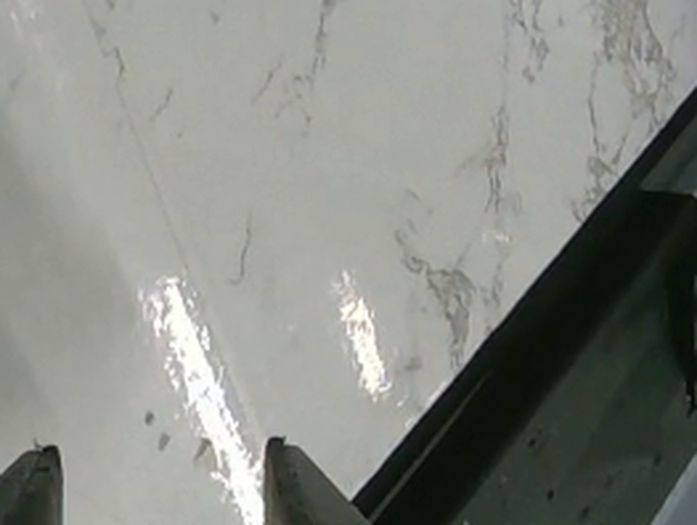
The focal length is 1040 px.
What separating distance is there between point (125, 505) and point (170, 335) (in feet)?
0.10

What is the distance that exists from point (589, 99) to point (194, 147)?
0.15m

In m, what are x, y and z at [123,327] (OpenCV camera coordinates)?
(-0.038, 0.011, 0.174)

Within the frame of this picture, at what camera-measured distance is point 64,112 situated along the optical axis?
15.5 cm

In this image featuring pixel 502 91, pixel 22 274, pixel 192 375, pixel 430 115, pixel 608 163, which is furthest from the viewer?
pixel 608 163

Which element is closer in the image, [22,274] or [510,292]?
[22,274]

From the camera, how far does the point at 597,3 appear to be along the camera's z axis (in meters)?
0.29

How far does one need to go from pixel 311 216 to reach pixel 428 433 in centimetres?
10.0

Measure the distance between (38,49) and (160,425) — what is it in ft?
0.24

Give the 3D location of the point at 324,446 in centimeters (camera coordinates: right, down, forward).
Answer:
(-0.6, 4.1, 23.2)

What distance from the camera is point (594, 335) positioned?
13.13 inches

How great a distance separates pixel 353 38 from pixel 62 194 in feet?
0.25

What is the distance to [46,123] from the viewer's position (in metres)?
0.15

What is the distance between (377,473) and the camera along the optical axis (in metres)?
0.27

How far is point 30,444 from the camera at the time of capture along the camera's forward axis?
6.38 inches

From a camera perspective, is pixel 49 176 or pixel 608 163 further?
pixel 608 163

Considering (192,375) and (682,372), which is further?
(682,372)

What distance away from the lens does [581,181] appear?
307 mm

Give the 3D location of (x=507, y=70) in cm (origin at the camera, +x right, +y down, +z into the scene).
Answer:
(3.7, -4.5, 26.0)

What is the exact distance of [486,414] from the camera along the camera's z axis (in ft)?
1.01

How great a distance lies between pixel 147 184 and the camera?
172mm

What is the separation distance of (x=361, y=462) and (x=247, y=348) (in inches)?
2.24

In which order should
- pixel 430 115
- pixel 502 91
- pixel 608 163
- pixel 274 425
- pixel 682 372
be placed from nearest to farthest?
pixel 274 425, pixel 430 115, pixel 502 91, pixel 608 163, pixel 682 372
